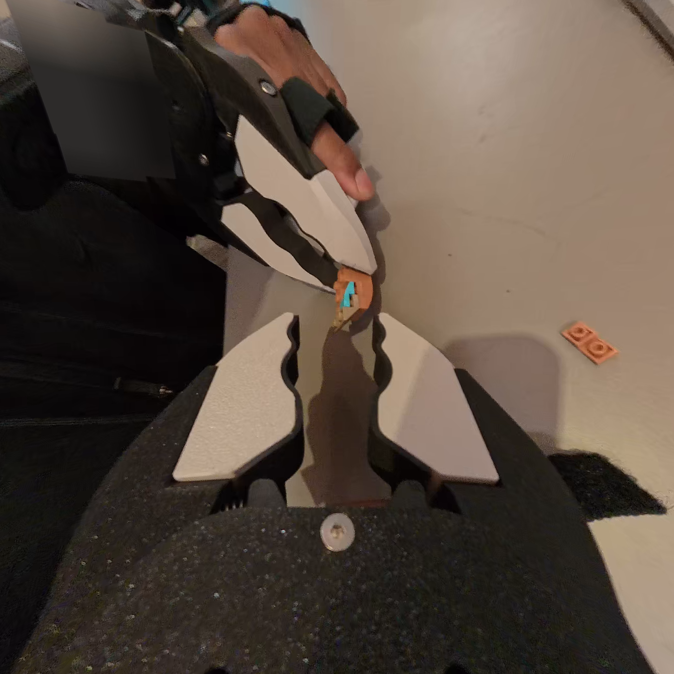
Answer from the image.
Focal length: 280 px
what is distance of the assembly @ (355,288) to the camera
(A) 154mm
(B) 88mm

A

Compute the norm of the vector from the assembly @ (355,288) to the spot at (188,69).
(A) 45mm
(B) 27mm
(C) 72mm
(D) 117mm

D

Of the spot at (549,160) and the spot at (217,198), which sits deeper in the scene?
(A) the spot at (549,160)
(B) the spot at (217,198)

B

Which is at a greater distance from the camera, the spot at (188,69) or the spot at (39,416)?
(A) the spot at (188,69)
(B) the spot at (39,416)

B

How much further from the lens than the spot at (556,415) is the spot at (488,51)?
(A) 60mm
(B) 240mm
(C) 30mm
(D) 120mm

A

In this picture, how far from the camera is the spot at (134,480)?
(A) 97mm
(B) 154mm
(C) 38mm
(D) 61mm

D

